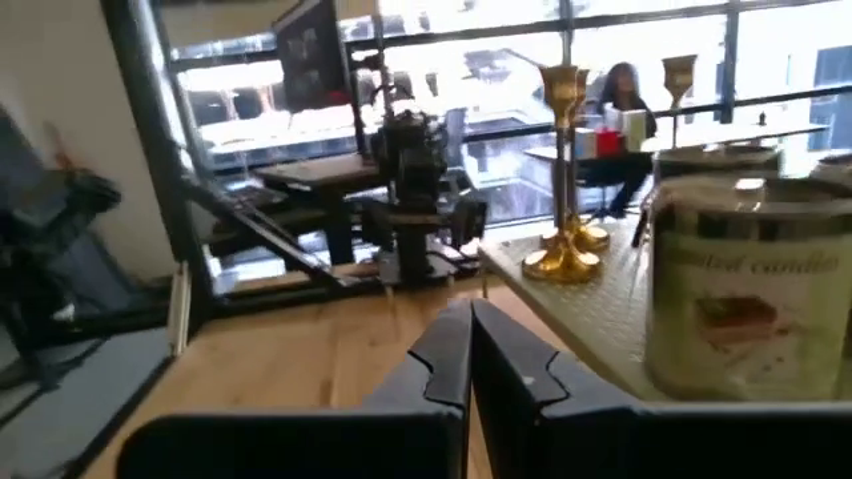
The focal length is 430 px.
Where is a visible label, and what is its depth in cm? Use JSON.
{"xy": [750, 298], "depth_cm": 16.6}
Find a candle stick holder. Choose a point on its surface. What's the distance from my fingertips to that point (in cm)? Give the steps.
Where the fingertips would meet: at (476, 312), depth ≈ 10.9 cm
Candle stick holder: at (563, 264), depth ≈ 36.6 cm
Forward = object depth − fingertip depth = 36.6 − 10.9 = 25.7 cm
Right of the fingertips ≈ 9.9 cm
Down from the fingertips ≈ 0.3 cm
Straight-line distance = √(forward² + right² + down²) = √(25.7² + 9.9² + 0.3²) = 27.5 cm
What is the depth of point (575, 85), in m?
0.354
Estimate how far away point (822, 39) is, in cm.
346.3
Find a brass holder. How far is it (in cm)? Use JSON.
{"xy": [679, 65], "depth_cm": 37.5}
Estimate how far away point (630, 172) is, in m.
2.663
